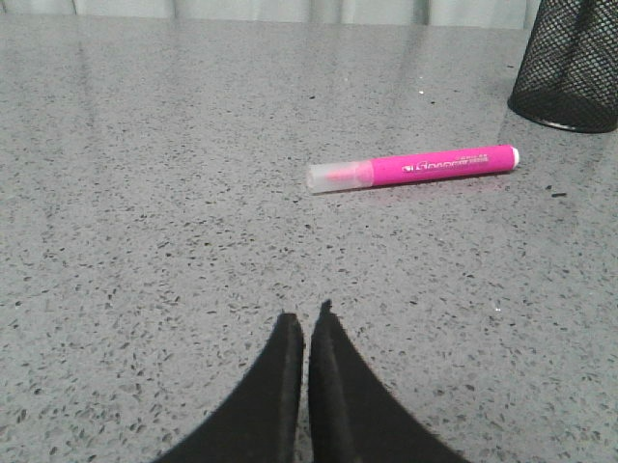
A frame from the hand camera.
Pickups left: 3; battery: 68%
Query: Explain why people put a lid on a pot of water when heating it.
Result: A lid traps heat and steam, so the water boils sooner.
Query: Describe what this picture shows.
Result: A bright pink marker-like stick with a pale end lies on a grey speckled surface, with part of a black mesh container at the upper right and dark gripper tips at the bottom.
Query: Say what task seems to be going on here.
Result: The gripper seems to be getting ready to pick up the pink stick, perhaps to put it in the black mesh container.
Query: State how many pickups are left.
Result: 3 pickups
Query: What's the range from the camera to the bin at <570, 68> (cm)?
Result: 33.3
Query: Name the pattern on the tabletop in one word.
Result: Speckled
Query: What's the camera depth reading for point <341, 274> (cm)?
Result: 20.6
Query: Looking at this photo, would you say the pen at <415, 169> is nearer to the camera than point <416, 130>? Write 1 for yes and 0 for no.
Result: 1
